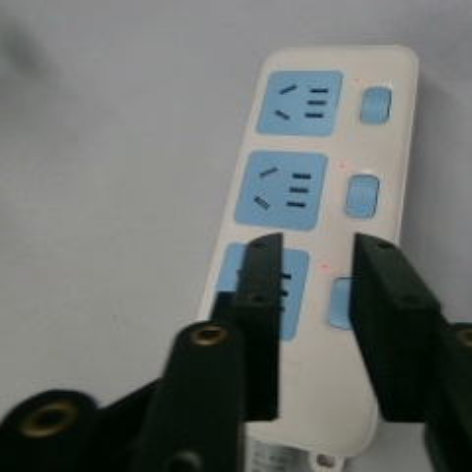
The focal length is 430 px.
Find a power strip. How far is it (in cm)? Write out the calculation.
Position in the image: (321, 177)
Edge pixels: (278, 443), (326, 48)
Size in pixels = sqrt((326 - 278)^2 + (443 - 48)^2) = 398 px
Actual size ≈ 16.2 cm
Depth = focal length * actual size / size in pixels = 430 * 16.2 / 398 = 17.5 cm
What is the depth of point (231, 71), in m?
0.242
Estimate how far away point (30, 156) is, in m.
0.260
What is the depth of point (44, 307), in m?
0.217
